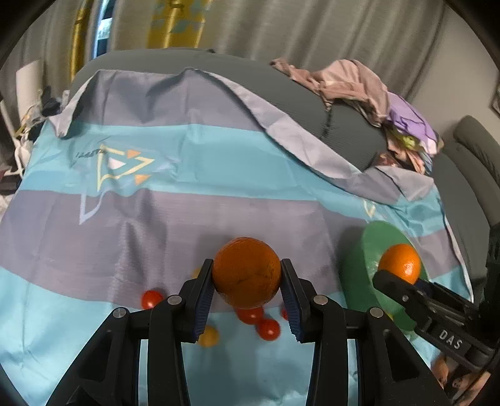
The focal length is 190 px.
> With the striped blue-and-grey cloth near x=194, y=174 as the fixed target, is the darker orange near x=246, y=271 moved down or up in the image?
up
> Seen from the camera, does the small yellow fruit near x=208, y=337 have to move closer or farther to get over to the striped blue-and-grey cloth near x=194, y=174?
farther
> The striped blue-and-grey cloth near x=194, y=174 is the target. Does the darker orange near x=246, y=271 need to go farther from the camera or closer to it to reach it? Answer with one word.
farther
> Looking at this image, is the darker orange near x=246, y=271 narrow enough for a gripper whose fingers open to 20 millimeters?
no
